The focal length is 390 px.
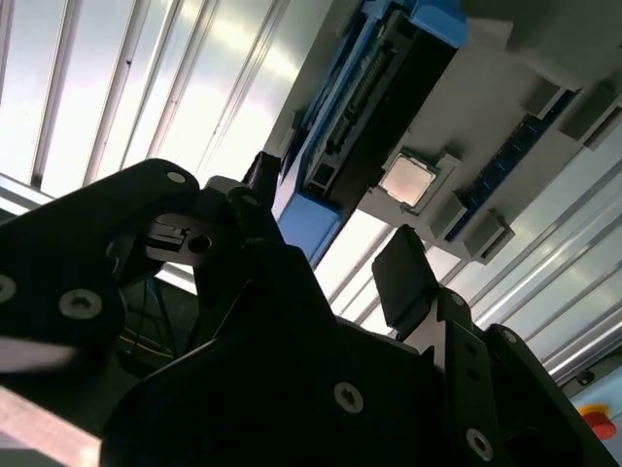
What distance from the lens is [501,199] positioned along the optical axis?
308 millimetres

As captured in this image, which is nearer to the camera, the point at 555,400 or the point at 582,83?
the point at 555,400

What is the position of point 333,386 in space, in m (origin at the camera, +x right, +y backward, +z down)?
(0.004, -0.064, 0.026)

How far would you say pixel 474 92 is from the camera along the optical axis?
0.873ft

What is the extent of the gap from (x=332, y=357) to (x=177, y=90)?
26.8cm

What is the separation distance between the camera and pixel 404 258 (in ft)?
0.454

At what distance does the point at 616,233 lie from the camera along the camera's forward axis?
0.327 metres

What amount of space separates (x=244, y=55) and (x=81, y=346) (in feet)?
0.834

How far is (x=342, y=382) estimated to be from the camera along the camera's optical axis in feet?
0.215

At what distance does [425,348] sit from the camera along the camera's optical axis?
0.332ft

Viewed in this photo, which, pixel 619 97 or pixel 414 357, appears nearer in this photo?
pixel 414 357

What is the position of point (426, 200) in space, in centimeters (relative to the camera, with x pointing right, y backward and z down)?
(9.1, -30.1, -2.4)

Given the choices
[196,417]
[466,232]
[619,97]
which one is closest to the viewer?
[196,417]

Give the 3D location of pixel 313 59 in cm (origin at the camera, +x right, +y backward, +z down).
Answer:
(0.3, -26.2, -11.7)

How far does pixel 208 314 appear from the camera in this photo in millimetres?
97

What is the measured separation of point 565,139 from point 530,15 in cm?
18.7

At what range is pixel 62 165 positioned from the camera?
12.52 inches

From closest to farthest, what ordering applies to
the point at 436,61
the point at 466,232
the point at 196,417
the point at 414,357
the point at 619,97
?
the point at 196,417
the point at 414,357
the point at 436,61
the point at 619,97
the point at 466,232

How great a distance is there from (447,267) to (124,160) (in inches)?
11.63

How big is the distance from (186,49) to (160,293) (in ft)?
4.145

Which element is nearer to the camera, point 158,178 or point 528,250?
point 158,178

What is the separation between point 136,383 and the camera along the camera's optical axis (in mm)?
62
